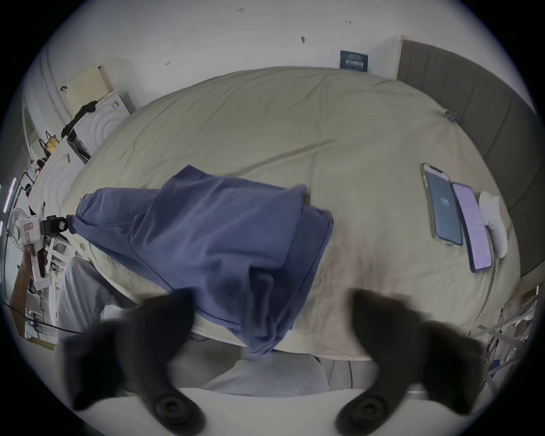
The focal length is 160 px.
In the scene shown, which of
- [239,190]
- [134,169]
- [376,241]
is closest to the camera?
[376,241]

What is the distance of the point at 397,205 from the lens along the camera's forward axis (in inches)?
7.05

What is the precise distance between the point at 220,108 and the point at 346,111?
0.328m

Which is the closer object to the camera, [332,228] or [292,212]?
[332,228]

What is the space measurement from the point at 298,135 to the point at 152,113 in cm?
84.1

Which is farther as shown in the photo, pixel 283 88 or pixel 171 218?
pixel 283 88

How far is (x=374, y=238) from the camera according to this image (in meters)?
0.165

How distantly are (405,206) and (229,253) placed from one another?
24.6 centimetres

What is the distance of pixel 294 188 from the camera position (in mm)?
200

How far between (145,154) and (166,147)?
90 millimetres

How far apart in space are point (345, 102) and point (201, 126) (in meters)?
0.361

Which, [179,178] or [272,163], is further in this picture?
[179,178]

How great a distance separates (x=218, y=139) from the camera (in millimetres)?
284

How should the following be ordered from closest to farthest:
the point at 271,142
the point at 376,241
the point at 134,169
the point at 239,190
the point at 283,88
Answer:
the point at 376,241 → the point at 239,190 → the point at 271,142 → the point at 134,169 → the point at 283,88

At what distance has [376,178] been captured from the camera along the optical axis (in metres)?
0.201

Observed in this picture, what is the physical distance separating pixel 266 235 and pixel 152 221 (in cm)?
19.6

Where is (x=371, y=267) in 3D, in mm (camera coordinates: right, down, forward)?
(109, 54, 153)

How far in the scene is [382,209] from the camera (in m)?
0.180

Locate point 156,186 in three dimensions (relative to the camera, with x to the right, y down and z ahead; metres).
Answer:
(-0.219, -0.061, 0.250)

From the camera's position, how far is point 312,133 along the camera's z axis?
0.257 metres

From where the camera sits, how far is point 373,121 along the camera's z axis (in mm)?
261

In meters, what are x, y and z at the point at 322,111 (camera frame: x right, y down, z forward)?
(0.110, -0.232, 0.292)

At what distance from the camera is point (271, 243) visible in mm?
191
